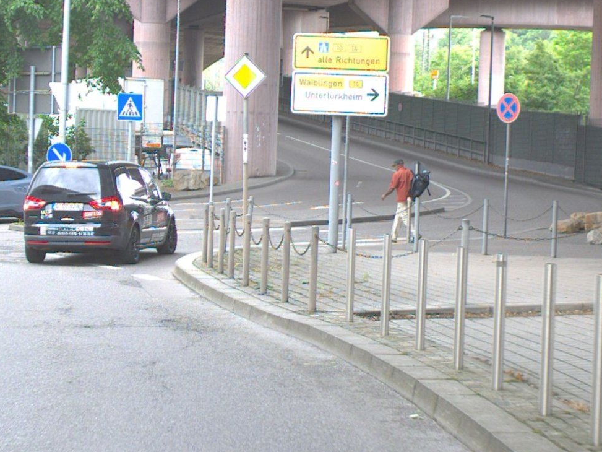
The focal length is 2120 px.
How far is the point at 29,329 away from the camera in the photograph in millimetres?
21450

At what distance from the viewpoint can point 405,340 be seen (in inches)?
738

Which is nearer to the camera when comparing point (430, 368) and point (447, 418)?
point (447, 418)

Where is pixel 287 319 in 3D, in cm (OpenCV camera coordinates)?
(-14, 96, 2205)

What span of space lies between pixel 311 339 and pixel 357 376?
368cm

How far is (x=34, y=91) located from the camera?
62483 millimetres

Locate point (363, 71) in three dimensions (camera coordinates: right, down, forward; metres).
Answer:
(1.04, -2.55, 35.35)

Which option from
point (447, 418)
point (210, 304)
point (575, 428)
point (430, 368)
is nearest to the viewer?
point (575, 428)

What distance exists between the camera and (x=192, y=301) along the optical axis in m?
26.1

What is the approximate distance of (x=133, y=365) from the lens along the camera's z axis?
17.6 m

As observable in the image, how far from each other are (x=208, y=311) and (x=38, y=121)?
45.1 m

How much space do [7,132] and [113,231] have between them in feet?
115

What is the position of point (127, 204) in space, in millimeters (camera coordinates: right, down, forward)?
(-2818, -353, 34365)

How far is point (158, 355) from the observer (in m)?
18.6

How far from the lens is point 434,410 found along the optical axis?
48.2 ft

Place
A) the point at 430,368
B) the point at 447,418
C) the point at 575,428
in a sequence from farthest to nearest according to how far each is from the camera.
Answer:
the point at 430,368 > the point at 447,418 > the point at 575,428

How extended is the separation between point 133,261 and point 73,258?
1.48 meters

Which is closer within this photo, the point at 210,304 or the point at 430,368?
the point at 430,368

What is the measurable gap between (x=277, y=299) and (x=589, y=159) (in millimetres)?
55711

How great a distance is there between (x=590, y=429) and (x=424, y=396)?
2.99 metres

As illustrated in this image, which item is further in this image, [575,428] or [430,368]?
[430,368]

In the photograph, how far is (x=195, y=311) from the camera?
24603 mm

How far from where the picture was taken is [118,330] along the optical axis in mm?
21618
